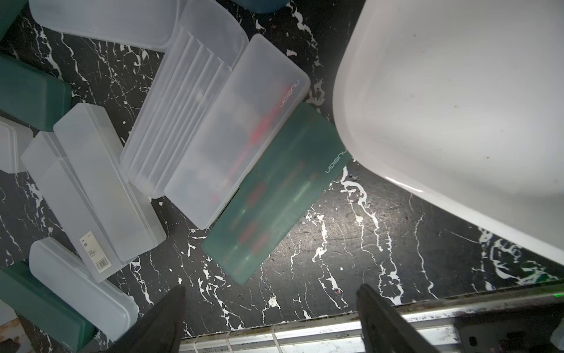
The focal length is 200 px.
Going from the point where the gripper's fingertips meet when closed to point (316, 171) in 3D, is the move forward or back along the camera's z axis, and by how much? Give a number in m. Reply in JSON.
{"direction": "forward", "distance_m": 0.105}

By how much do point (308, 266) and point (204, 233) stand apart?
0.465ft

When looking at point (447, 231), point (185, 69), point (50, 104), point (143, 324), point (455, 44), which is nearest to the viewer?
point (143, 324)

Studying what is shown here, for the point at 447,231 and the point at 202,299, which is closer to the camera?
the point at 447,231

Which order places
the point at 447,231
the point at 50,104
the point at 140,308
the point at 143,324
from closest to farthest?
the point at 143,324, the point at 447,231, the point at 50,104, the point at 140,308

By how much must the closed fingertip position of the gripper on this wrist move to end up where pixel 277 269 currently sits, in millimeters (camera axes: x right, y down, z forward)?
(5, 56, 153)

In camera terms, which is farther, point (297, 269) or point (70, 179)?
point (70, 179)

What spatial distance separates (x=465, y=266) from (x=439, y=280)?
26mm

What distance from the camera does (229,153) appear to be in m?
0.221

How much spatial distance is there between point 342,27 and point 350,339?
0.318m

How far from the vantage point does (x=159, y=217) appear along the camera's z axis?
0.915 feet

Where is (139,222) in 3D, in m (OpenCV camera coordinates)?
(-0.180, 0.054, 0.264)

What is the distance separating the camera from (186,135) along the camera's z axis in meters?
0.236

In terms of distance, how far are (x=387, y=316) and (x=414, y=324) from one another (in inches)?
8.28

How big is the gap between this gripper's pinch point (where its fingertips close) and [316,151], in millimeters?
131

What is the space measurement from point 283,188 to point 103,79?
0.273m

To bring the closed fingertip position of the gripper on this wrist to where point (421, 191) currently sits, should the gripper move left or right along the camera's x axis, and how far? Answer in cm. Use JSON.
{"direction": "right", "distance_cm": 9.6}

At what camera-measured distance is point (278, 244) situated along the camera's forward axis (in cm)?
24.2

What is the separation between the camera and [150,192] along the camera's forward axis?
0.846 ft

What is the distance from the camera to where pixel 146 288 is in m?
0.308

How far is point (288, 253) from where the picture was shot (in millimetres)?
241

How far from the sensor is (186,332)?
304mm

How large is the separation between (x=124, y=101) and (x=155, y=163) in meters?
0.087

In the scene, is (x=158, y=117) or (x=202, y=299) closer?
(x=158, y=117)

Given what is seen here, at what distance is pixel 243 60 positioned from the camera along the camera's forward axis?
19.6 cm

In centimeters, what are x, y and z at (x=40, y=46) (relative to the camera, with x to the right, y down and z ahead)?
(-32.6, -17.3, 27.6)

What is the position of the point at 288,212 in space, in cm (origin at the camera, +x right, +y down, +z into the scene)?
(1.7, 3.5, 21.7)
